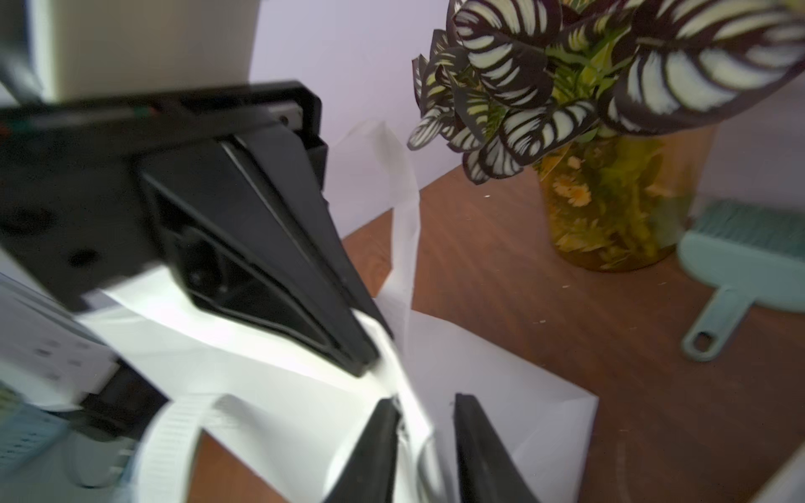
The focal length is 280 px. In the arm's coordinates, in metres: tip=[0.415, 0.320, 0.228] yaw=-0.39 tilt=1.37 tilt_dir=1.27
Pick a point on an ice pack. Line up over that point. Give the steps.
Ice pack: at (414, 418)
Where the gripper would land: (416, 414)
Offset right in the picture ≈ 0.006 m
Offset up in the picture ≈ -0.008 m
Picture right, in the arm's axes = (cos(yaw), sin(yaw)) = (cos(-0.39), sin(-0.39)) = (0.925, -0.380)
Picture up, in the arm's axes = (-sin(yaw), cos(yaw)) = (0.380, 0.925)
Move = offset right * picture right + offset up * picture up = 0.006 * (0.925, -0.380) + (-0.008) * (0.380, 0.925) = (0.003, -0.010) m
Target = tip + move = (0.415, 0.320) + (0.003, -0.010) = (0.418, 0.310) m
Length of the move = sqrt(0.003^2 + (-0.010)^2) = 0.010 m
Already lined up (within 0.02 m)? 0.010 < 0.02, so yes
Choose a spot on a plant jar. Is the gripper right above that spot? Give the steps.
Plant jar: at (610, 208)
Where the gripper would land: (416, 414)
Offset right in the picture ≈ 0.161 m
Offset up in the picture ≈ 0.207 m
Picture right, in the arm's axes = (cos(yaw), sin(yaw)) = (cos(-0.39), sin(-0.39)) = (0.925, -0.380)
Picture up, in the arm's axes = (-sin(yaw), cos(yaw)) = (0.380, 0.925)
Move = offset right * picture right + offset up * picture up = 0.161 * (0.925, -0.380) + 0.207 * (0.380, 0.925) = (0.228, 0.130) m
Target = tip + move = (0.415, 0.320) + (0.228, 0.130) = (0.643, 0.450) m
Length of the move = sqrt(0.228^2 + 0.130^2) = 0.262 m
Lined up (within 0.02 m)? 0.262 >= 0.02, so no
